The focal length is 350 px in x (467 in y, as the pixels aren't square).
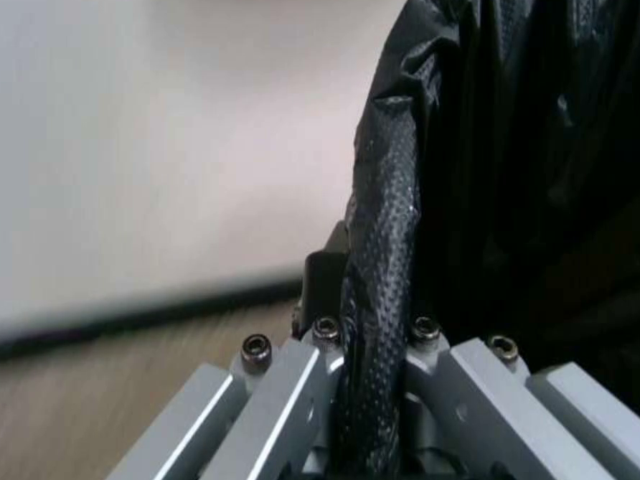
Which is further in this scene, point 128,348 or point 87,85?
point 128,348

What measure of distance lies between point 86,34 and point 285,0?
0.190 metres

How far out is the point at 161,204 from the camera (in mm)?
443

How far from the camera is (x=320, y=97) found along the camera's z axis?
426 mm

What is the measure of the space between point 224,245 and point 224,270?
39 mm

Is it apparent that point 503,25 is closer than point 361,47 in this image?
Yes

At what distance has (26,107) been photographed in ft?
1.135

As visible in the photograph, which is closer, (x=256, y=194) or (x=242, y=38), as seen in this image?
(x=242, y=38)

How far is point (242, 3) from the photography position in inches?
13.70

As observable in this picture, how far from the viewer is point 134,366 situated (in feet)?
1.587

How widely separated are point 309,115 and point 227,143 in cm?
10.3

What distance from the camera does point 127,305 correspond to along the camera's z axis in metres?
0.514

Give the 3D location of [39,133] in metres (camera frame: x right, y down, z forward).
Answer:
(-0.290, -0.083, 0.362)

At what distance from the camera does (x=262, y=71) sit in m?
0.389

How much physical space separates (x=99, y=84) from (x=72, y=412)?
30.5cm

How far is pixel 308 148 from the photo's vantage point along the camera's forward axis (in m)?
0.460

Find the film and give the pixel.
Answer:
(376, 293)

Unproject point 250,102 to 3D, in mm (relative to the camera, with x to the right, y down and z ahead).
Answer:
(-80, -118, 404)
